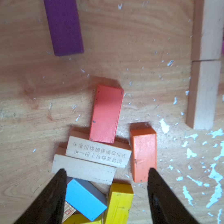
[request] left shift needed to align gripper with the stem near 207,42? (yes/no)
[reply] No.
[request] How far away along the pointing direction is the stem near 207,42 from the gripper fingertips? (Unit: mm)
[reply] ~93 millimeters.
